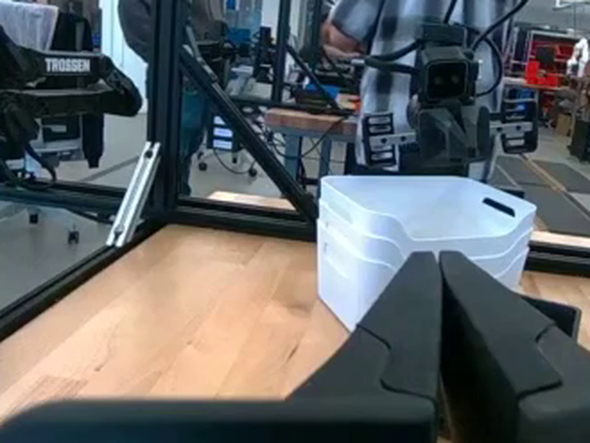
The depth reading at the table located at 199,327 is 0.55 metres.
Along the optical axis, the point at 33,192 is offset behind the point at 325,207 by 0.29 metres.
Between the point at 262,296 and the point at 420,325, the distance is 0.56 metres.
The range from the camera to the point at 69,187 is 0.91 metres.
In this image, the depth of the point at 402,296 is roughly 0.08 metres.
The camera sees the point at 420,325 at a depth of 0.07 metres.
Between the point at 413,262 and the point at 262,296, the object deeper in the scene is the point at 262,296.
